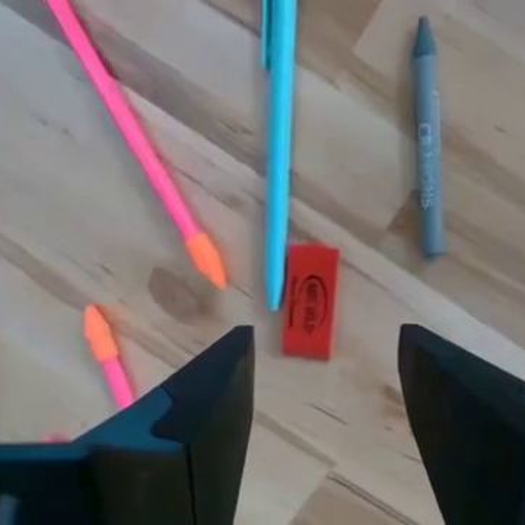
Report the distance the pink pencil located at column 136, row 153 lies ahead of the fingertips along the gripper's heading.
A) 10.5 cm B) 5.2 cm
A
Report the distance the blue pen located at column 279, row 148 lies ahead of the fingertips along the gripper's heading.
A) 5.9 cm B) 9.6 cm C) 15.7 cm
B
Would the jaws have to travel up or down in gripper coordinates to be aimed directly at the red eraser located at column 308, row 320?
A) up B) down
B
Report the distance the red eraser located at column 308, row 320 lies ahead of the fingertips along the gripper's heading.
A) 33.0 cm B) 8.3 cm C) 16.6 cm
B
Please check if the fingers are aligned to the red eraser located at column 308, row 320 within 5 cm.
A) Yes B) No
A
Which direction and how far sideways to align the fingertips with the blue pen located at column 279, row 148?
Left: 1.4 cm.
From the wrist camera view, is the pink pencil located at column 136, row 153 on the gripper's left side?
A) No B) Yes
B
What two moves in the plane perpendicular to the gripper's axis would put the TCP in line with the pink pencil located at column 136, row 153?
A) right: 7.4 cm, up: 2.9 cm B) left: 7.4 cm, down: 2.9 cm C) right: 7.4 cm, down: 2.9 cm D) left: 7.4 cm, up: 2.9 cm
D
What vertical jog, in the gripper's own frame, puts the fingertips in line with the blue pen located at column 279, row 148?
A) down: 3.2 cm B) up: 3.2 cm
B
